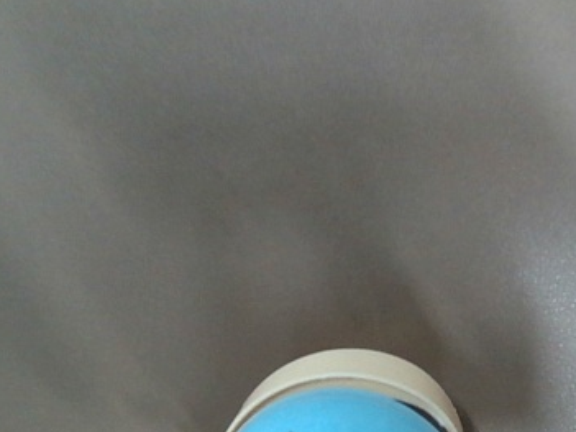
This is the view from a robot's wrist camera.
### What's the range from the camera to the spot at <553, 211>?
6.0 in

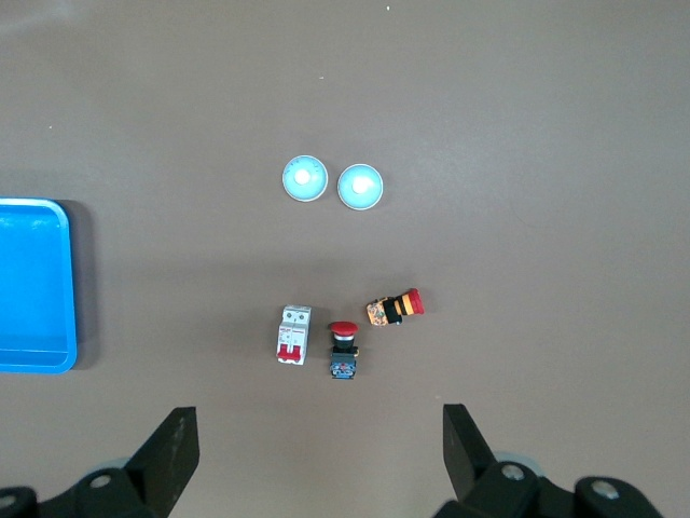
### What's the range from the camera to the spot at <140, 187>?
24.1 in

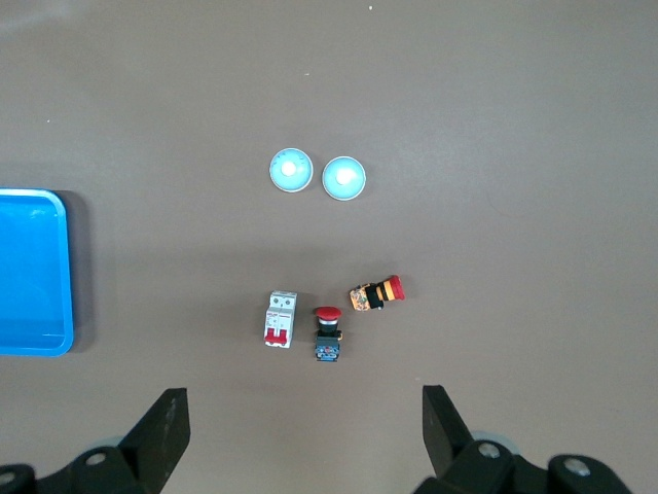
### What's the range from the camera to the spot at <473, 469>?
3.8 in

